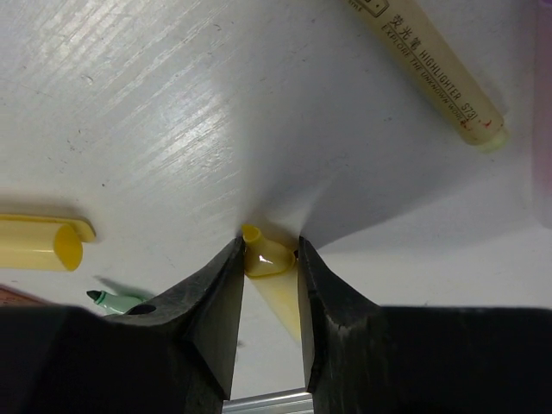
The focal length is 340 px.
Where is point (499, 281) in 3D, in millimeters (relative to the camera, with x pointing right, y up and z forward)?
(104, -37, 162)

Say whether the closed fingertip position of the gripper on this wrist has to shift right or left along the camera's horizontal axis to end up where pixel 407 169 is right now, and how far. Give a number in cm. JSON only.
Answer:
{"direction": "right", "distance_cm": 4.8}

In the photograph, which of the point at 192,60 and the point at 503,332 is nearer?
the point at 503,332

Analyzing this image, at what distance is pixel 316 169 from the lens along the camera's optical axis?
11.9cm

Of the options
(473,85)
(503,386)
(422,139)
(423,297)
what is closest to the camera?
(503,386)

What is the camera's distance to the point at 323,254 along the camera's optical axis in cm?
15.3

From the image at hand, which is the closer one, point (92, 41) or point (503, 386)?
point (503, 386)

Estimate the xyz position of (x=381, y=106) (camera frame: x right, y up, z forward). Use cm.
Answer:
(2.9, 2.9, 10.0)

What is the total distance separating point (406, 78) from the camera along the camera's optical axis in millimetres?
94

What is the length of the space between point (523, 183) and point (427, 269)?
0.057 meters

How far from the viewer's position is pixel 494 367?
0.099 feet

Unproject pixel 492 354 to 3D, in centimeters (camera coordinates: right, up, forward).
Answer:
(1.9, -1.4, 3.1)

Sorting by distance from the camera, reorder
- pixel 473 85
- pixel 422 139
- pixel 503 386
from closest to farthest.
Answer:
pixel 503 386, pixel 473 85, pixel 422 139

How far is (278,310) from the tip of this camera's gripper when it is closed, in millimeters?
37

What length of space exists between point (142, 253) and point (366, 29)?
0.434 feet

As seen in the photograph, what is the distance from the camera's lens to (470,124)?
9.3 cm

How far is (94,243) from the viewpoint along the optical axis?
0.511ft

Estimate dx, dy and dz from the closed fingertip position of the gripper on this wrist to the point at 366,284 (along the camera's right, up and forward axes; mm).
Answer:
(46, -21, 19)

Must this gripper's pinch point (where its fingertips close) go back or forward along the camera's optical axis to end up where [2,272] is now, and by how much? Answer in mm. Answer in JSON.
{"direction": "forward", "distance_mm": 29}

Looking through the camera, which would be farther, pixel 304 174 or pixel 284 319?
pixel 284 319

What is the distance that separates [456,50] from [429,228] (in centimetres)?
7.1

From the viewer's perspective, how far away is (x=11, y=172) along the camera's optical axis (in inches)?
5.00

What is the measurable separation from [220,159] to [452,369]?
0.327ft

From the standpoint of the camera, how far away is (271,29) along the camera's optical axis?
0.087 metres

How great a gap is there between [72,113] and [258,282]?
0.309 ft

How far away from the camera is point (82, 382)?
3.7 centimetres
